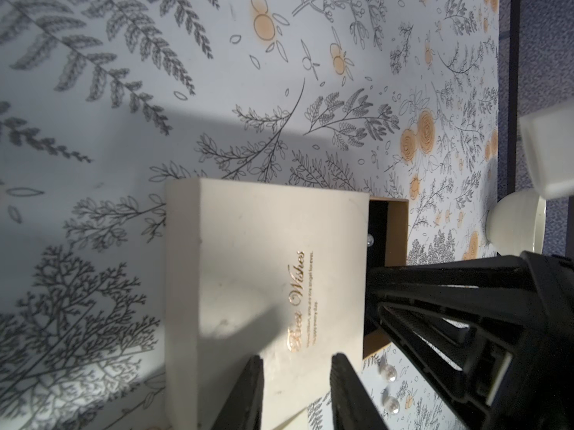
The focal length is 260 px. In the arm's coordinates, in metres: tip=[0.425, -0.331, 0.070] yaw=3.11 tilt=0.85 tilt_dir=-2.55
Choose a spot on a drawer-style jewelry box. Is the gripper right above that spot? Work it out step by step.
Drawer-style jewelry box: at (264, 288)
Going straight down, the gripper lands at: (277, 355)
Error right in the image ~ -0.007 m
Error up in the image ~ 0.026 m
Image right, in the arm's axes = (cos(yaw), sin(yaw)) = (cos(3.11), sin(3.11)) = (-1.000, 0.032)
Image up, in the arm's axes = (-sin(yaw), cos(yaw)) = (-0.032, -1.000)
Move = error right * image right + error up * image up = -0.007 * (-1.000, 0.032) + 0.026 * (-0.032, -1.000) = (0.006, -0.026) m
Goal = tip + move = (0.425, -0.331) + (0.006, -0.026) = (0.431, -0.357) m
Distance to move = sqrt(0.006**2 + (-0.026)**2) = 0.027 m
Lined up (within 0.02 m)? 0.027 >= 0.02, so no
